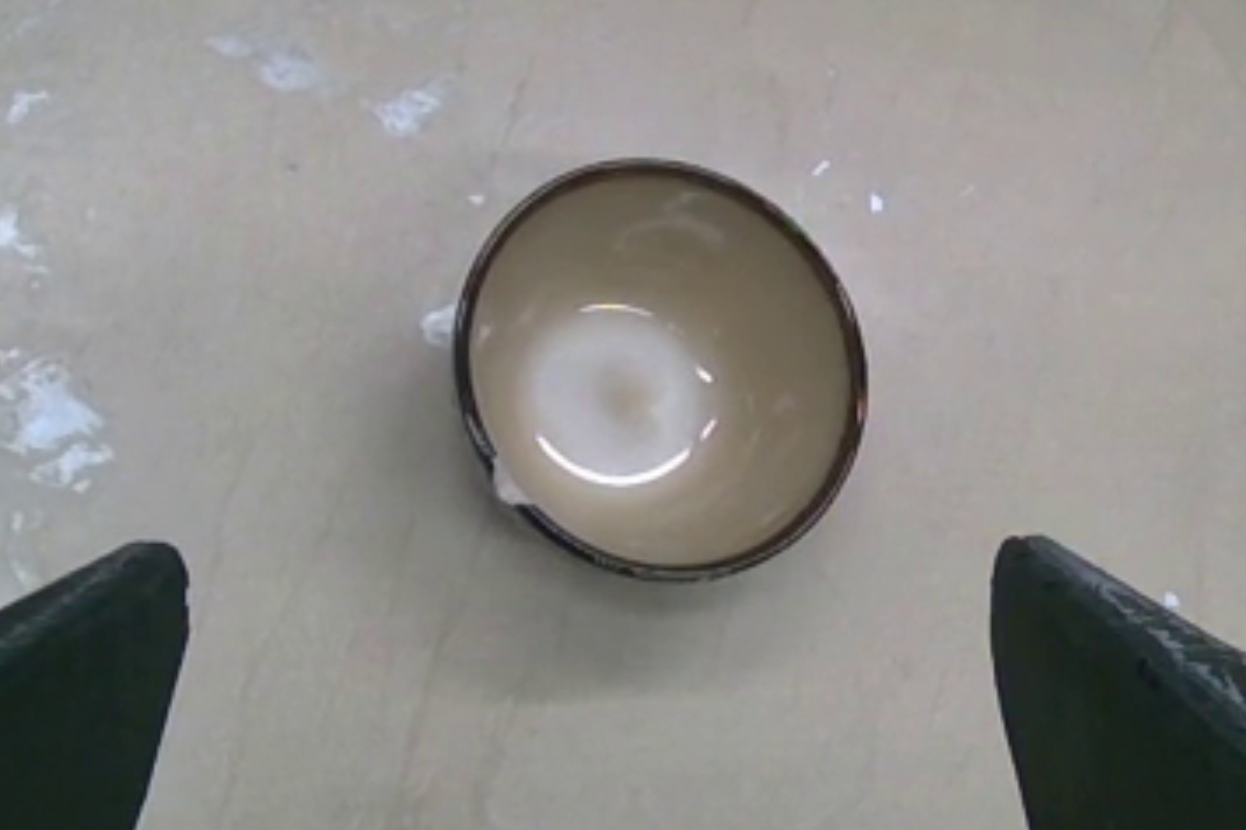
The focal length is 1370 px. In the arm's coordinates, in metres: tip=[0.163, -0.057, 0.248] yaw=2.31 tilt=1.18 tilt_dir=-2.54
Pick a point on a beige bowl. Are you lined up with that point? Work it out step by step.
Beige bowl: pixel (663, 379)
Spot straight below the gripper: (356, 706)
Error right in the image ≈ 0.086 m
Error up in the image ≈ 0.097 m
Image right, in the arm's axes = (cos(yaw), sin(yaw)) = (cos(2.31), sin(2.31)) = (-0.674, 0.739)
Image up, in the arm's axes = (-sin(yaw), cos(yaw)) = (-0.739, -0.674)
Move = error right × image right + error up × image up = 0.086 × (-0.674, 0.739) + 0.097 × (-0.739, -0.674) = (-0.130, -0.002) m
New position = tip + move = (0.163, -0.057) + (-0.130, -0.002) = (0.033, -0.059) m
Length of the move = √((-0.130)² + (-0.002)²) = 0.130 m
Lined up (within 0.02 m)? 0.130 ≥ 0.02, so no
